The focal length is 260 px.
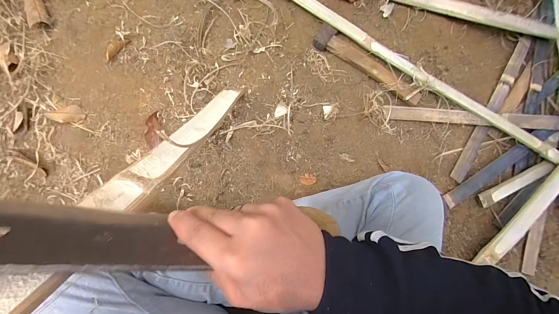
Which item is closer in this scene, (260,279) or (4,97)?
(260,279)

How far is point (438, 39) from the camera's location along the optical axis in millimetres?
623

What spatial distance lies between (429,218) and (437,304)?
0.716ft

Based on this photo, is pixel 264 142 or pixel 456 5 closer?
pixel 264 142

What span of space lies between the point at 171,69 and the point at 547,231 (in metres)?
0.938

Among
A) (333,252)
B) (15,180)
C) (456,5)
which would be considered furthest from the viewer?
(456,5)

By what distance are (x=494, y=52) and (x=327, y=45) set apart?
1.443 feet

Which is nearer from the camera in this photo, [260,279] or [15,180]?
[260,279]

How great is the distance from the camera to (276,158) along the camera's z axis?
553 mm

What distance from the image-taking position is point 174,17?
0.551 metres

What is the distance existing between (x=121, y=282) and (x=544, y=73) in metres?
0.963

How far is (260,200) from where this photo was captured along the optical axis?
556mm

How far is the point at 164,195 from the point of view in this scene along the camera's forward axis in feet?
1.744

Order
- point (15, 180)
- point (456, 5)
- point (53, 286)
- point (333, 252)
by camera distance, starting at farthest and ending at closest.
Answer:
point (456, 5) > point (15, 180) > point (333, 252) > point (53, 286)

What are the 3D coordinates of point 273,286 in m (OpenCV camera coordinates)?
(-0.004, 0.091, 0.180)

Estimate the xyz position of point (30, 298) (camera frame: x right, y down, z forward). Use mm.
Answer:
(-141, 80, 144)

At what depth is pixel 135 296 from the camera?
11.77 inches

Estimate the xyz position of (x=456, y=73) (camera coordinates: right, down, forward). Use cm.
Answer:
(42.7, -20.2, 61.8)

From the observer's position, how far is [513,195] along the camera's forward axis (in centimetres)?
59.3

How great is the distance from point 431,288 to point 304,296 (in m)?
0.105

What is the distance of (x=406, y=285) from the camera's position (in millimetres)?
199

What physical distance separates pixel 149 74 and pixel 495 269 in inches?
24.93

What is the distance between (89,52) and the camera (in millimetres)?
531
